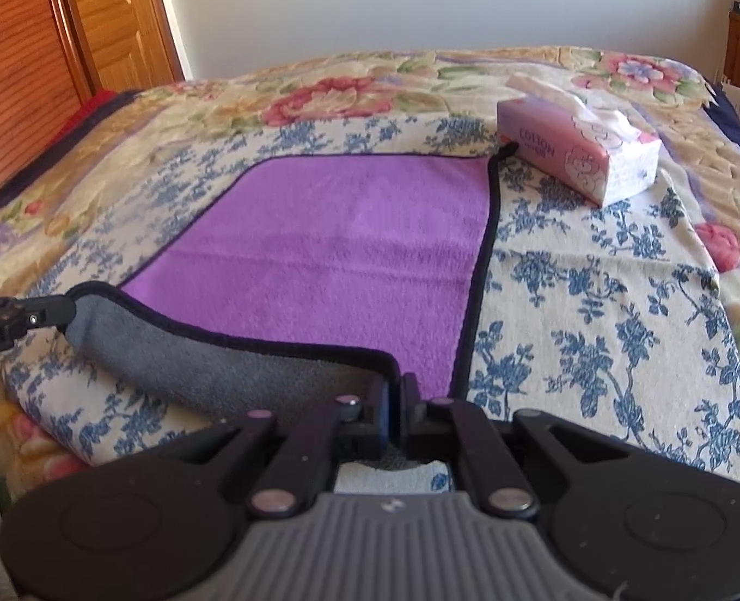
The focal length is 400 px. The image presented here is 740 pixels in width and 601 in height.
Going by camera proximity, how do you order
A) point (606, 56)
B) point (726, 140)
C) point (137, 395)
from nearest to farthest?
point (137, 395) → point (726, 140) → point (606, 56)

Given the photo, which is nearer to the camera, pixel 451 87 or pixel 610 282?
pixel 610 282

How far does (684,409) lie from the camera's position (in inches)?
6.66

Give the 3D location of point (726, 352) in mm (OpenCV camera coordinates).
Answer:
(229, 36, 183)

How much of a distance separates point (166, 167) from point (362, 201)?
370 mm

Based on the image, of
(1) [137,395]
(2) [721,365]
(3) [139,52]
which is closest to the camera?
(2) [721,365]

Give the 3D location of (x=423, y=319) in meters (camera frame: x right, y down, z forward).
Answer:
(0.033, 0.012, 0.245)

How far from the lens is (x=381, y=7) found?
130.5 centimetres

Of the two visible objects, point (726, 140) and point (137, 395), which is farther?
point (726, 140)

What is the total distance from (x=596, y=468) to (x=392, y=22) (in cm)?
172.3

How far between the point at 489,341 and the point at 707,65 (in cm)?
177.6

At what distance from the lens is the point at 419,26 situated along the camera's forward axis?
133.4 centimetres

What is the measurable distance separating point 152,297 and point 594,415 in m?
0.33

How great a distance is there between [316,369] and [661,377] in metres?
0.19

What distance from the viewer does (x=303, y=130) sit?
1.707 ft

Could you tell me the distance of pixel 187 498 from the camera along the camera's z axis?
0.06 metres

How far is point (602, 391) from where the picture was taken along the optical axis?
0.628ft

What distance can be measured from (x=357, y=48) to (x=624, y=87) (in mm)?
1245

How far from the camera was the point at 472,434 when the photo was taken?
77mm

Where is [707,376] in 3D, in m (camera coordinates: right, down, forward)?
(0.204, 0.049, 0.178)

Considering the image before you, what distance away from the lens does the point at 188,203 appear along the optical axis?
0.42 m

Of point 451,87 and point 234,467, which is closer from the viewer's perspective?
point 234,467

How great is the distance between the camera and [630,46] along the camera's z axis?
3.573 ft
